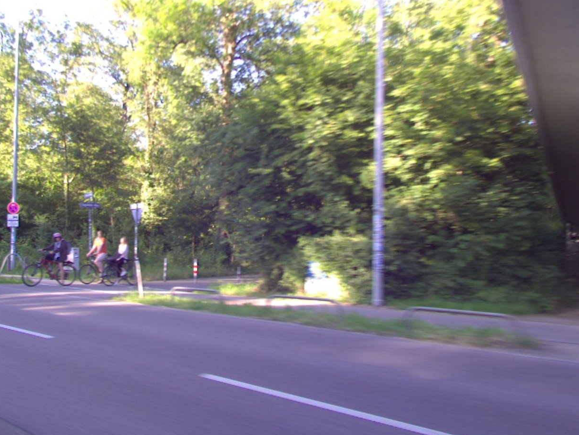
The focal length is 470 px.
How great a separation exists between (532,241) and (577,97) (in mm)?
3322

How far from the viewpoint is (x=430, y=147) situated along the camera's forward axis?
12335 mm

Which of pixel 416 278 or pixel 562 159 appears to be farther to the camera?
pixel 562 159

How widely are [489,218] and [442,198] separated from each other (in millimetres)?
1368

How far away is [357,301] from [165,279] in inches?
380

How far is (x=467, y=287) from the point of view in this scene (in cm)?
1201

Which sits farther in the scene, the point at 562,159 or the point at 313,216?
the point at 562,159

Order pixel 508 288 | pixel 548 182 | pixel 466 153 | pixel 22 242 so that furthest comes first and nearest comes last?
pixel 22 242
pixel 548 182
pixel 466 153
pixel 508 288

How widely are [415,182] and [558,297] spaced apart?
4177 millimetres

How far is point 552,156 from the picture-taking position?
58.6 ft

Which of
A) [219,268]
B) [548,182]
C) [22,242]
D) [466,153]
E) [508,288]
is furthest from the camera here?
[22,242]

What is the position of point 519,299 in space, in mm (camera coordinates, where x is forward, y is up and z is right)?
(11513, -1811, 5085)

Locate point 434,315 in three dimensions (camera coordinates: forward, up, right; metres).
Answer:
(9.50, -1.82, 2.71)

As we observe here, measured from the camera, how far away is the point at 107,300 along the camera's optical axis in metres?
10.5

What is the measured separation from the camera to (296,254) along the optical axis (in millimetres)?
13549

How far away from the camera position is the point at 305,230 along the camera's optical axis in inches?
537

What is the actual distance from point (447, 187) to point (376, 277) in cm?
276

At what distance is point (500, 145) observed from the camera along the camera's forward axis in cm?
1462

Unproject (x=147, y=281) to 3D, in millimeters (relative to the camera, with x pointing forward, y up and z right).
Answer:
(19149, -2584, -5935)

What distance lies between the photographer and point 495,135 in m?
17.7

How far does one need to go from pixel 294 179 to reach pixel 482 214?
5.30 meters

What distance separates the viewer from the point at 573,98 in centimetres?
1197

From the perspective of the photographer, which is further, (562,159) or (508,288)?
(562,159)
